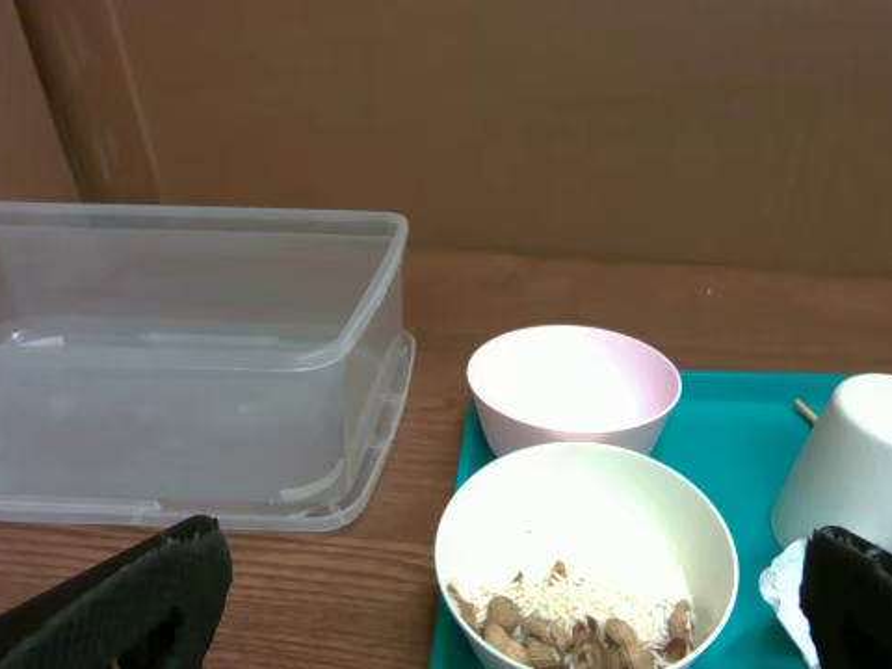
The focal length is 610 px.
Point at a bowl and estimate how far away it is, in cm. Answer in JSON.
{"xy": [584, 504], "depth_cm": 29.0}
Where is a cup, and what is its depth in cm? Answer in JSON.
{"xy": [881, 467], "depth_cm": 25.4}
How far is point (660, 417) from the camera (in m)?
0.304
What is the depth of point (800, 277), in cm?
58.6
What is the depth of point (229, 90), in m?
0.568
